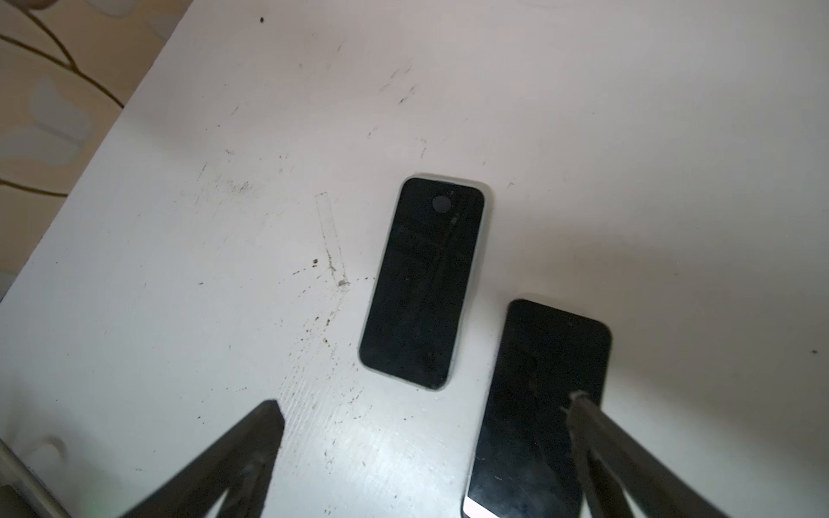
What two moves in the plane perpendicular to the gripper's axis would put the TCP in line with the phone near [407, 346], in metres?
Left 0.011 metres; down 0.069 metres
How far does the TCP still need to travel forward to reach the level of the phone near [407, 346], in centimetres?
10.3 centimetres
